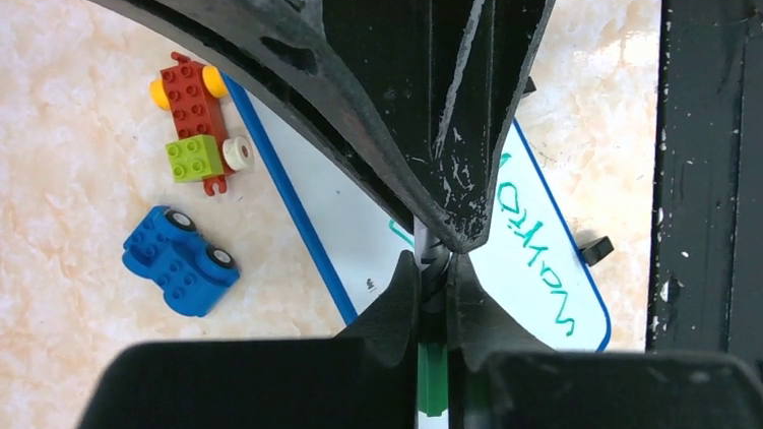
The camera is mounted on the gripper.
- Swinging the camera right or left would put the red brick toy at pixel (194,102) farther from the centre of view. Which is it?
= right
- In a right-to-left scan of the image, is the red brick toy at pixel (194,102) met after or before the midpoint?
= after
